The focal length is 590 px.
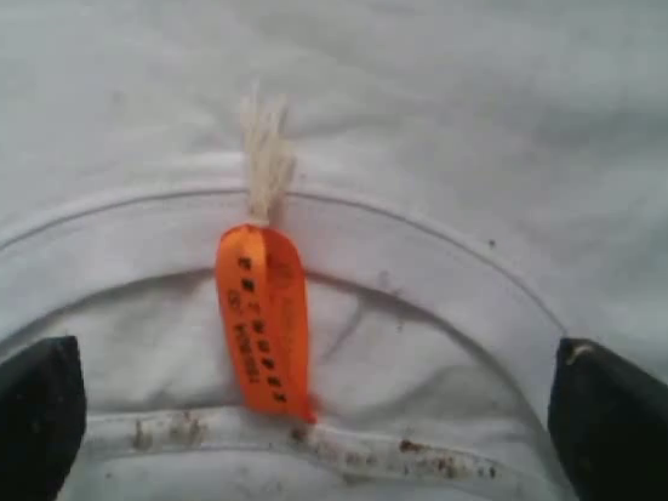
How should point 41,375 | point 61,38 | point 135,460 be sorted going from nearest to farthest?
point 41,375
point 61,38
point 135,460

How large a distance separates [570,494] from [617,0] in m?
0.123

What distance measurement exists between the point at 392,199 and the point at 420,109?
0.022m

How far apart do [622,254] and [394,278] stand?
0.057 m

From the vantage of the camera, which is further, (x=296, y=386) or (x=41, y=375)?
(x=296, y=386)

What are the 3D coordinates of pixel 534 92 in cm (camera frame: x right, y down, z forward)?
(4.7, -3.7, 14.0)

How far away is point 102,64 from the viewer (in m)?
0.130

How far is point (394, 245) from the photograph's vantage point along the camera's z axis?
5.61 inches

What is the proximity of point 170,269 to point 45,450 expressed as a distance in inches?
1.84

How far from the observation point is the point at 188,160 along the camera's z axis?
0.134 metres

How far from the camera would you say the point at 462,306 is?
0.482ft

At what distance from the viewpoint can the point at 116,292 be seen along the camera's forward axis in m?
0.140

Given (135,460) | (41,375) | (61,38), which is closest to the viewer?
(41,375)

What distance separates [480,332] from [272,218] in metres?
0.058

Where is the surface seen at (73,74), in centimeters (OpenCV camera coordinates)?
(-5.8, -3.9, 13.0)

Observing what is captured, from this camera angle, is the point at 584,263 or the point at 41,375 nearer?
the point at 41,375

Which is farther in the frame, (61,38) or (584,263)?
(584,263)

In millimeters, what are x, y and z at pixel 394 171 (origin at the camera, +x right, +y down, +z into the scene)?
(14, -19, 140)

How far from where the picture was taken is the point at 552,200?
146 mm

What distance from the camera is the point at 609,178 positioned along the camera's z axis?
5.75 inches

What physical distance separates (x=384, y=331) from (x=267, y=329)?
32 millimetres

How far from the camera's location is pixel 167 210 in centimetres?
13.6

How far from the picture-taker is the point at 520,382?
0.503 feet
